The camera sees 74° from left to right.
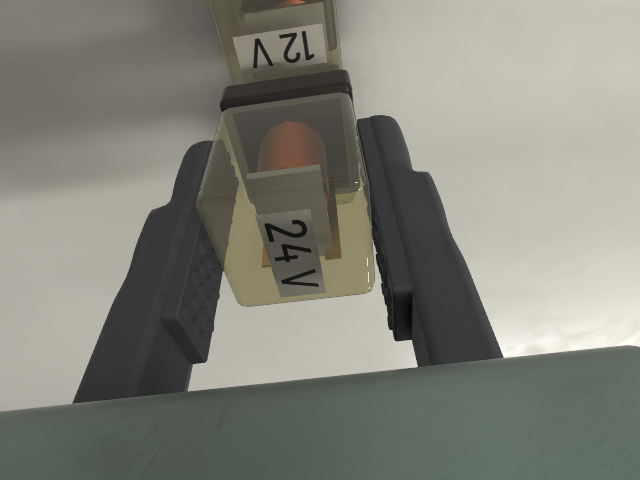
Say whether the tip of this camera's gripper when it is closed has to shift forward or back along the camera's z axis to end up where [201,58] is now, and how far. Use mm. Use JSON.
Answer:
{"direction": "forward", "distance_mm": 47}

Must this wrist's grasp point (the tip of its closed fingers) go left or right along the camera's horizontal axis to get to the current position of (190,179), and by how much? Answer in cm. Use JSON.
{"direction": "left", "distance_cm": 2.3}

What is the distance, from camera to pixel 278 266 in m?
0.094

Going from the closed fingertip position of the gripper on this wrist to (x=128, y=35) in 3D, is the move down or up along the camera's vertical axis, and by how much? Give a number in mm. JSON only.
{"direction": "up", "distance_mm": 48}

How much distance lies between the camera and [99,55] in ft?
0.575

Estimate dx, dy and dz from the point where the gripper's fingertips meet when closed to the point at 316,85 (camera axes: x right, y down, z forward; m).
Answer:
(0.007, -0.006, -0.019)

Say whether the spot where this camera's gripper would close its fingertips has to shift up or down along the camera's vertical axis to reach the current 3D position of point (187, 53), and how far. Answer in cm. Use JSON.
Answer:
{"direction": "up", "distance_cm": 4.3}

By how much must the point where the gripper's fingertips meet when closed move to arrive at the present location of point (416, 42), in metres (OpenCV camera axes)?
(0.048, -0.048, 0.046)

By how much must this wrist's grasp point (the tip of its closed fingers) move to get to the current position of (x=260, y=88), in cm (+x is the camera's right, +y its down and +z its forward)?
(-0.8, -0.7, -1.6)

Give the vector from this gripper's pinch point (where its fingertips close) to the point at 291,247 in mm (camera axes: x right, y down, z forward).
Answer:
(2, 36, -40)

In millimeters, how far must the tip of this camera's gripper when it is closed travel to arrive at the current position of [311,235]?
54

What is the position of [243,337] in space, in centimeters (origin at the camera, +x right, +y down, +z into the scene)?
(-5.7, 7.3, 31.8)

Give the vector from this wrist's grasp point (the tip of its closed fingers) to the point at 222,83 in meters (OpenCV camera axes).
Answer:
(-0.035, -0.034, 0.055)

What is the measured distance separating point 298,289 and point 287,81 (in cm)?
5.7

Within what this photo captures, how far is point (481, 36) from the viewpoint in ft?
0.577

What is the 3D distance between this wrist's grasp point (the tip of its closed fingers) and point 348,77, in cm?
2.5

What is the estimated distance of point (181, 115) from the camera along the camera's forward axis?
0.195 meters

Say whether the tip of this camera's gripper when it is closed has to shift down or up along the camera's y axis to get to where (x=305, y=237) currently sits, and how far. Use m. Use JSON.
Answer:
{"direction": "down", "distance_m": 0.034}
